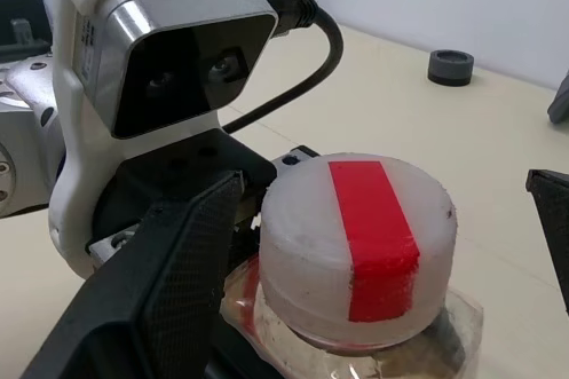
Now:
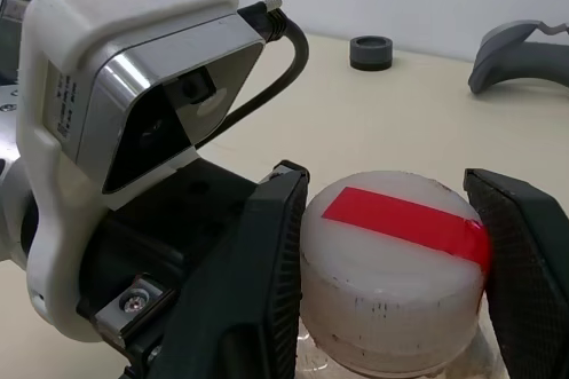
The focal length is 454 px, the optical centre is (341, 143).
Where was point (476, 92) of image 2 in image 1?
[556, 121]
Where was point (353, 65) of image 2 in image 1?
[429, 78]
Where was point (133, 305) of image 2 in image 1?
moved
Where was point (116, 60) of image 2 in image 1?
moved
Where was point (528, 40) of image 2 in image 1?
out of view
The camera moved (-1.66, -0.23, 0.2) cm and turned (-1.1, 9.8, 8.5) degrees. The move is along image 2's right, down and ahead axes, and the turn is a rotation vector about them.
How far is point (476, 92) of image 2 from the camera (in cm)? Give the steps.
In image 1: (556, 121)
Lens distortion: small
Without the rotation = (556, 121) rotated by (1.1, -9.8, -8.5) degrees = (462, 90)
Disparity in x = 462 − 476 = -14 px
Pixels from centre = 462 − 341 = 121 px
Depth = (focal length × move right − pixels from centre × move ahead) ÷ disparity = (454 × (-1.66) − 121 × 0.2) ÷ (-14) = (-753.64 − 24.2) ÷ (-14) = -777.84 ÷ (-14) = 55.6 cm
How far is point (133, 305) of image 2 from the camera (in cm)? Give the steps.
In image 1: it moved, so can't triangulate
Estimated depth ≈ 12.2 cm
